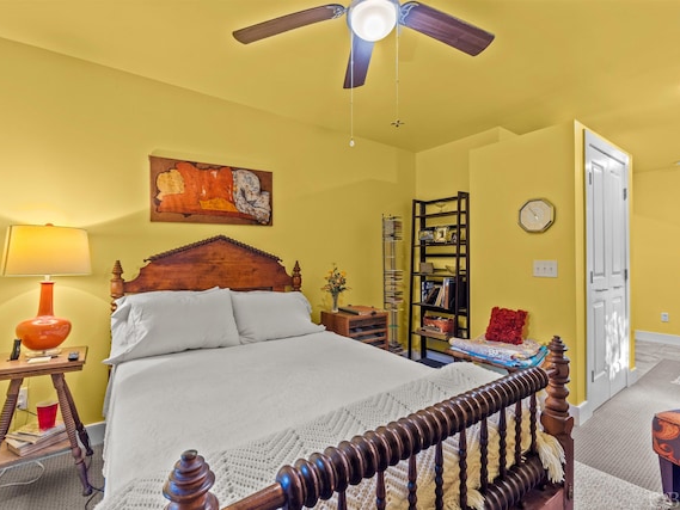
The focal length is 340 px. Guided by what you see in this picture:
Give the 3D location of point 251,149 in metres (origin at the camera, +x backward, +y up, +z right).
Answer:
(-3.04, 0.93, -0.79)

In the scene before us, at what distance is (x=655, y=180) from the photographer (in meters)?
5.02

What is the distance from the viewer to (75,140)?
230 cm

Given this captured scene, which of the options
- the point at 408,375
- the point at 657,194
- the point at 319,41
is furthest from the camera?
the point at 657,194

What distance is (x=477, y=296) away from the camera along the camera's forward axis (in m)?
3.38

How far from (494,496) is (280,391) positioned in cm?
88

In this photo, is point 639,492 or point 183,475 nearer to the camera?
point 183,475

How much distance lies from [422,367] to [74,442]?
1969 mm

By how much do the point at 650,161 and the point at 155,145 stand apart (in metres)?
5.85

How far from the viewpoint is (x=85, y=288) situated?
2311 mm

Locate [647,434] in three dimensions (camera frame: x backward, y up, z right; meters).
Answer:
(-2.51, -1.28, 2.19)

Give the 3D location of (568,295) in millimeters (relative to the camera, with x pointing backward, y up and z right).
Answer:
(-2707, -314, 1763)

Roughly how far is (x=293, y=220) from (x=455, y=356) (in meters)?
1.90

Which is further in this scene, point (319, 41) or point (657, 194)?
point (657, 194)

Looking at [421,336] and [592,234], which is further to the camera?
[421,336]

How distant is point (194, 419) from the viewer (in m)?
1.26

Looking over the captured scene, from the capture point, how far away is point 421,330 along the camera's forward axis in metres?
3.80

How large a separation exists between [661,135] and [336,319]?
12.7 ft

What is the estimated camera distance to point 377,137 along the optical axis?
3.82 m

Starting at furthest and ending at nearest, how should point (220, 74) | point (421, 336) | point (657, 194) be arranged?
point (657, 194) > point (421, 336) > point (220, 74)

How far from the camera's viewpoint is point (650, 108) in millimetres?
3006

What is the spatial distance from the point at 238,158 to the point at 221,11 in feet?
4.02

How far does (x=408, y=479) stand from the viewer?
0.94 meters
